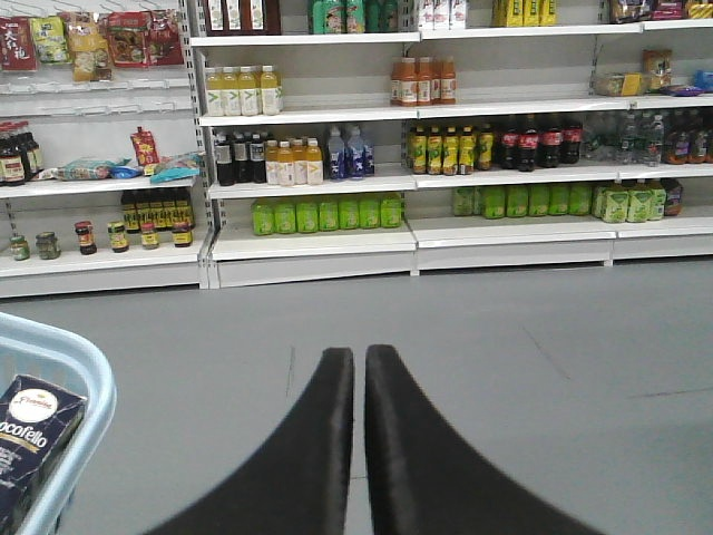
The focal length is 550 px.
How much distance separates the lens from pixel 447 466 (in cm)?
7.4

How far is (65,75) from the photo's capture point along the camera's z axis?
2387 mm

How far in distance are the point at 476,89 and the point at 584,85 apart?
1.710 feet

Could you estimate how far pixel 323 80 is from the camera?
2510 millimetres

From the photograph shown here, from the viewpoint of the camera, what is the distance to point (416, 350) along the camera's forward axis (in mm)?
1816

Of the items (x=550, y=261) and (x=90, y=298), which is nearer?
(x=90, y=298)

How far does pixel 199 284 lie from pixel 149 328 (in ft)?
1.015

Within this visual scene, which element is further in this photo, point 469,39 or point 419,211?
point 419,211

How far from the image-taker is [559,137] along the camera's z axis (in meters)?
2.457

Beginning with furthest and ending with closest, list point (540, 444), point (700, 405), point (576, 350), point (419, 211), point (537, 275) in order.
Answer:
point (419, 211) → point (537, 275) → point (576, 350) → point (700, 405) → point (540, 444)

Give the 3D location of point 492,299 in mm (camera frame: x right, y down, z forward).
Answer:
(567, 206, 2244)

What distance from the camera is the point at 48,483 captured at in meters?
0.288

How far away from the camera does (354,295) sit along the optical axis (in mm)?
2152

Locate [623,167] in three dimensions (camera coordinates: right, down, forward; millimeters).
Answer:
(1217, -365, 2502)

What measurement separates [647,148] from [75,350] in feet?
8.825

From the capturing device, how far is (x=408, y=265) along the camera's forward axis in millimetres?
2291

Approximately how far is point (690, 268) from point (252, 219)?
6.421 ft

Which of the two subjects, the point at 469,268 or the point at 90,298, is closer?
the point at 90,298

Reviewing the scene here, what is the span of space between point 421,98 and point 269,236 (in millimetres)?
886

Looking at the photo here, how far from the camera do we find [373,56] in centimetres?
249.4

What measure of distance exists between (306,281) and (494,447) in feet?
3.455

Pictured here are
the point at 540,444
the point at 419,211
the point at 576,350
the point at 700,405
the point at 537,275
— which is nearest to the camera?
the point at 540,444

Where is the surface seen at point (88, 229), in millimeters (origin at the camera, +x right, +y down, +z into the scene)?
(-1076, -79, 2264)
